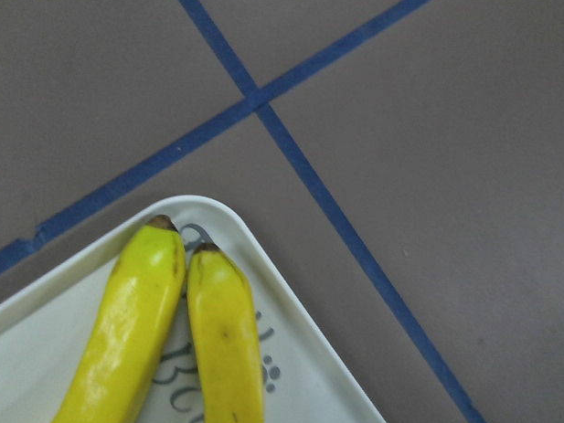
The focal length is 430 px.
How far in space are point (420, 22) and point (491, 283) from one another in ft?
0.568

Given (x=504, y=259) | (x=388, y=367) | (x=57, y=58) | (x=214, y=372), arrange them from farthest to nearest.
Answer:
(x=504, y=259), (x=388, y=367), (x=57, y=58), (x=214, y=372)

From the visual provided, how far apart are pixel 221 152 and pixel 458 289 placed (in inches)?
6.59

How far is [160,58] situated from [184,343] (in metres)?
0.153

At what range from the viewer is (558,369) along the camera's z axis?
27.9 centimetres

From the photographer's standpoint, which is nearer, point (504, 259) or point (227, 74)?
point (227, 74)

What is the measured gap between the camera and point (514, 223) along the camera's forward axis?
0.279m

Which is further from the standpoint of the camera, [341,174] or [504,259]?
[504,259]

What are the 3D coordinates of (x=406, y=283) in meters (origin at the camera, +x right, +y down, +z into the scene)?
(0.075, 0.044, 0.256)

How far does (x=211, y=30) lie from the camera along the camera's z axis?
239mm

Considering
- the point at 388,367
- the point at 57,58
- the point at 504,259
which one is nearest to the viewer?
the point at 57,58

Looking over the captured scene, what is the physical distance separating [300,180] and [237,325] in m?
0.092

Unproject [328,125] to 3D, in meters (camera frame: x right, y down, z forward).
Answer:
(0.028, -0.051, 0.252)

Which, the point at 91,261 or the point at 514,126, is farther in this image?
the point at 514,126

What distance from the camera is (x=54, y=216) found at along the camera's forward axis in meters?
0.212

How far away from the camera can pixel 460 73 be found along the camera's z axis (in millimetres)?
277

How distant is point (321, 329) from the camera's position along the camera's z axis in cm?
24.1

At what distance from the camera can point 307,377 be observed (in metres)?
0.235

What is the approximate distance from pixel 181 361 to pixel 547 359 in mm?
234

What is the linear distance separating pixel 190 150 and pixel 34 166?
0.253 feet

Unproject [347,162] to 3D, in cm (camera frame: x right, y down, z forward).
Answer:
(3.9, -2.9, 25.3)

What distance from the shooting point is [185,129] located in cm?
23.1

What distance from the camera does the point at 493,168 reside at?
10.94 inches
